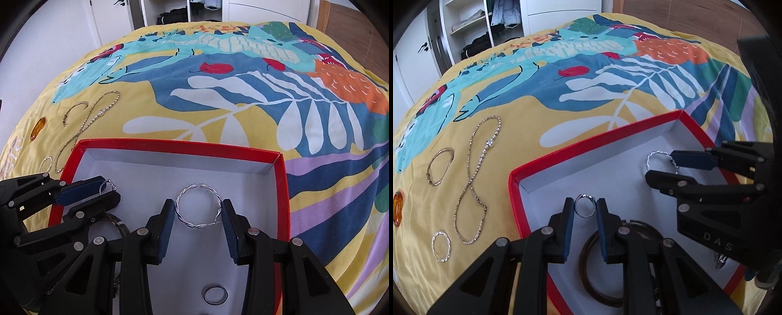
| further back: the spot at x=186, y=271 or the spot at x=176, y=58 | The spot at x=176, y=58. |
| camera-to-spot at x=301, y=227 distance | 10.2 centimeters. |
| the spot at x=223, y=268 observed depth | 9.7 centimeters. |
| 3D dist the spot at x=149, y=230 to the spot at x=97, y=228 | 8.3 centimeters. |
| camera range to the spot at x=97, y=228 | 11.4 centimeters. |
